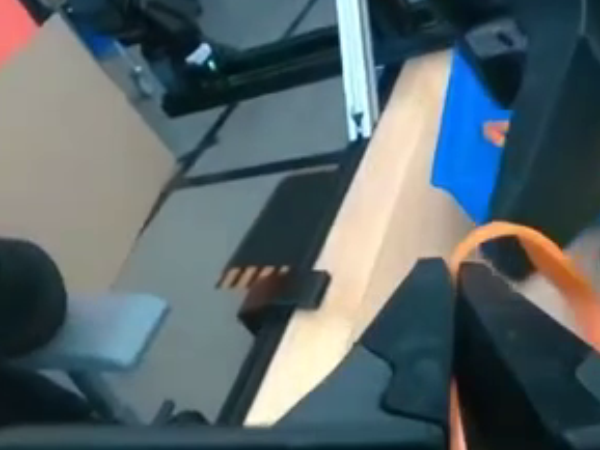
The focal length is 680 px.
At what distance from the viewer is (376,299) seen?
1.218 feet

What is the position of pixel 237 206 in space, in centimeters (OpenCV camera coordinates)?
(-18.3, -6.2, 213.7)

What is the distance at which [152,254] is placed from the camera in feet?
7.123

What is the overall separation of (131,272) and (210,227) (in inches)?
10.83

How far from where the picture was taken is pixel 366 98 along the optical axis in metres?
0.510

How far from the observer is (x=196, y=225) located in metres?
2.175

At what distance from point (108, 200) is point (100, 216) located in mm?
72

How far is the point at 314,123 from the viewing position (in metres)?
2.371

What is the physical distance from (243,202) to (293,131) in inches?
15.34

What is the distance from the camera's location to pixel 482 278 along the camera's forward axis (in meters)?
0.095

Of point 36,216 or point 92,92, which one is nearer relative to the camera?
point 36,216

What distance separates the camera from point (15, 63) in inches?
82.37

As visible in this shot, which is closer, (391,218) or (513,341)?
(513,341)

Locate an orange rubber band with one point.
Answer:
(549, 270)

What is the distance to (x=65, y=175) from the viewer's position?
84.64 inches

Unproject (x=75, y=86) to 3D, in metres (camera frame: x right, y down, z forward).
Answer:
(-0.713, -0.454, 2.261)

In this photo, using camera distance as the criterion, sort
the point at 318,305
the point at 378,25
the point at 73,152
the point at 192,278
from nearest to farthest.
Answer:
1. the point at 318,305
2. the point at 378,25
3. the point at 192,278
4. the point at 73,152

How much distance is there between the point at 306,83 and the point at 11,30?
1653mm
